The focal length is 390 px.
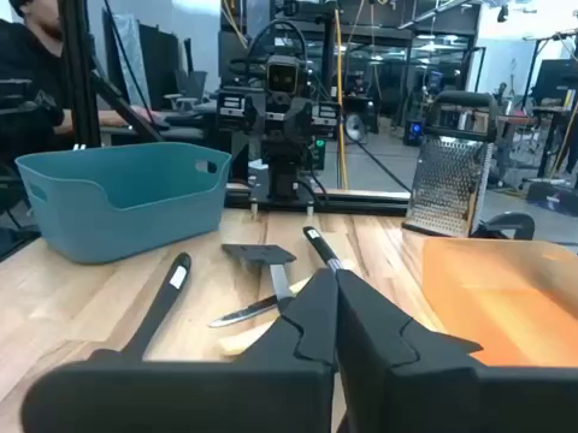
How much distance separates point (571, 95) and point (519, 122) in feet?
2.034

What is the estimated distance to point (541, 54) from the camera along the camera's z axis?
5029 millimetres

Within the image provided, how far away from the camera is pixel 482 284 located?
0.512m

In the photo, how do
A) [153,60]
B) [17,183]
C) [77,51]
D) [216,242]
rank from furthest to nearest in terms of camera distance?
1. [153,60]
2. [17,183]
3. [77,51]
4. [216,242]

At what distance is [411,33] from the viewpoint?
18.516ft

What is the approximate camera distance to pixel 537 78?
4463 mm

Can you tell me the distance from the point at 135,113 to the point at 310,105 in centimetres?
34.7

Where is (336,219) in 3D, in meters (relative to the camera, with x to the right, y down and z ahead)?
(0.091, 0.006, 0.742)

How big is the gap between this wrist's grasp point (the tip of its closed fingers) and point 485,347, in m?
0.365

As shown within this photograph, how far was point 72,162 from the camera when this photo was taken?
601mm

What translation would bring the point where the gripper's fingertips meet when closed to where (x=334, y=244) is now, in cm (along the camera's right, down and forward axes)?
(5.9, 2.6, 51.9)

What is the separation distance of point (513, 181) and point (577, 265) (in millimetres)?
5100

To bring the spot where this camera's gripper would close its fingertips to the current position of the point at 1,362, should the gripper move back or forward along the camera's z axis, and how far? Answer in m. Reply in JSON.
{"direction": "forward", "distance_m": 0.235}

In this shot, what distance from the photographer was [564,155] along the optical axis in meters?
4.298

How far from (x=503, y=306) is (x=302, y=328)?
490 millimetres

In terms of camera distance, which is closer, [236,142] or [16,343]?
[16,343]

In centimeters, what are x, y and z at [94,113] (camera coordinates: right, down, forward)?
(-34.9, -18.5, 71.4)

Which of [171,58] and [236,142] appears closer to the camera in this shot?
[236,142]

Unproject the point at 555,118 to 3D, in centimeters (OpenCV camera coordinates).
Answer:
(297.1, -109.1, 421.7)

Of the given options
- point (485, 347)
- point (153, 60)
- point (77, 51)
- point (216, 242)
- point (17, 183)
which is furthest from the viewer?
point (153, 60)

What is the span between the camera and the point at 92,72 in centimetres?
68.9

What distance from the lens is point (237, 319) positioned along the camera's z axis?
419 mm

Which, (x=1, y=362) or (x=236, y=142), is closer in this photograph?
(x=1, y=362)

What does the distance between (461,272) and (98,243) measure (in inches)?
18.57

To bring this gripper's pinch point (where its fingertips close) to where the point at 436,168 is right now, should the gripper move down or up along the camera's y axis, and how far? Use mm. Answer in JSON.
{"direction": "up", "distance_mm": 102}

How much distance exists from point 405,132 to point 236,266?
19.568 feet

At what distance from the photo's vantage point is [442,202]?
67.0 cm
